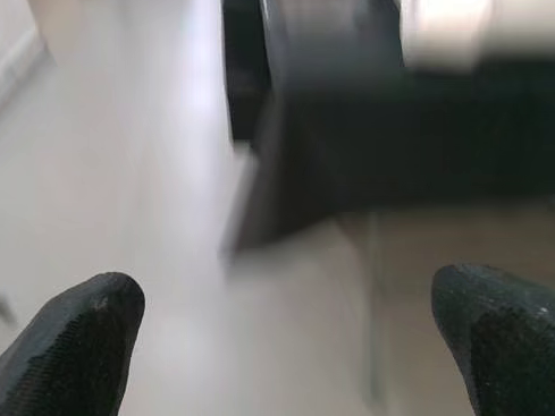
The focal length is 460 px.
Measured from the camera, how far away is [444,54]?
336 millimetres

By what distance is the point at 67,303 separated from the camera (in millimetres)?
83

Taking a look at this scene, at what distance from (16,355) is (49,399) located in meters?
0.011

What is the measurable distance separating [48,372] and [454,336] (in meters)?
0.071

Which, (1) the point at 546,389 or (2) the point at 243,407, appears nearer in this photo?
(1) the point at 546,389

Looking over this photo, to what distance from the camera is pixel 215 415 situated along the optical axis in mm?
875

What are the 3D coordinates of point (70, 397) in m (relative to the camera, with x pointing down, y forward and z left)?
(0.028, 0.065, 0.030)

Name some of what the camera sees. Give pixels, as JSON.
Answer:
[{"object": "floor", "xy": [174, 242]}]

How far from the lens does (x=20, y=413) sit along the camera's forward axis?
0.058 meters

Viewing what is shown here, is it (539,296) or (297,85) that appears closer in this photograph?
(539,296)

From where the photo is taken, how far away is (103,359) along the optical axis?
7.6cm

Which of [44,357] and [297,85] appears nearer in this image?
[44,357]

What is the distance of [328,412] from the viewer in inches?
34.41

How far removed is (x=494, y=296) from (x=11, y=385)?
7.7 centimetres

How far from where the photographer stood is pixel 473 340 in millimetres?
83

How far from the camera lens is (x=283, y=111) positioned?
0.331 m

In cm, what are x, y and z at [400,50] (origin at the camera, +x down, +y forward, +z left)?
(-11.3, 34.4, -8.8)

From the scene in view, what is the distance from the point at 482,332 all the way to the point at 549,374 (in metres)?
0.015
